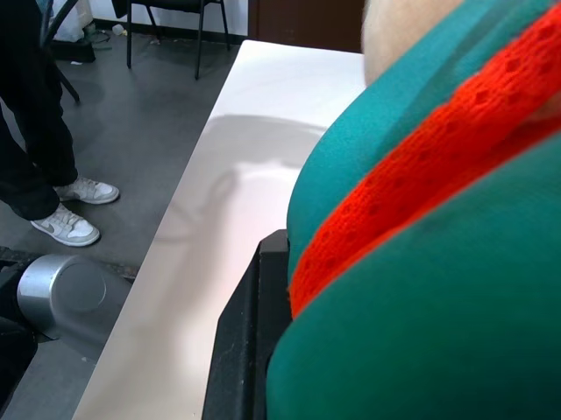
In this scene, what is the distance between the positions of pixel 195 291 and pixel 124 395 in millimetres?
89

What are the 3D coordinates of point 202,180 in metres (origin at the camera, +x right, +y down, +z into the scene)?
(-0.080, -0.031, 0.373)

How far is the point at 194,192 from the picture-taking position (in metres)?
0.36

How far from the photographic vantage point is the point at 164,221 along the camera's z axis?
332 mm

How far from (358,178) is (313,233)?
0.01m

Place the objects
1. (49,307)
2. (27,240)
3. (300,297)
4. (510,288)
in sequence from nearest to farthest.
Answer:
(510,288)
(300,297)
(49,307)
(27,240)

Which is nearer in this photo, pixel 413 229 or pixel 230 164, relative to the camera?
pixel 413 229

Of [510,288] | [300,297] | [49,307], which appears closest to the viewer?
[510,288]

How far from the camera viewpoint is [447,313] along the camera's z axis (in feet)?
0.15

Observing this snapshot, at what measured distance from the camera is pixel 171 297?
0.28 m

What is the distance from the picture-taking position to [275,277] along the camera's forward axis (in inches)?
2.75

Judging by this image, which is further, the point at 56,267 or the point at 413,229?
the point at 56,267

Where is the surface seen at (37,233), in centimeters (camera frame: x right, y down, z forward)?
(-79.4, 8.0, 113.0)

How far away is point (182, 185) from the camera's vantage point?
364 mm

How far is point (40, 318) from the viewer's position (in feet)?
1.03

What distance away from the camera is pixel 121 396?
22.8 cm

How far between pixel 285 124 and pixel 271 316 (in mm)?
418

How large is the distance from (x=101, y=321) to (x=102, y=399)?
0.13 metres

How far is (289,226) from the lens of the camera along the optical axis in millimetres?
72

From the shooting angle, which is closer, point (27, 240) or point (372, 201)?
point (372, 201)

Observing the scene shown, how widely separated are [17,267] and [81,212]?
951 millimetres

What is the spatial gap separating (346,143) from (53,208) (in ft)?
4.12

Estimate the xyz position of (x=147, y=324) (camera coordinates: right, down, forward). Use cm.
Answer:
(-10.1, 9.1, 27.0)
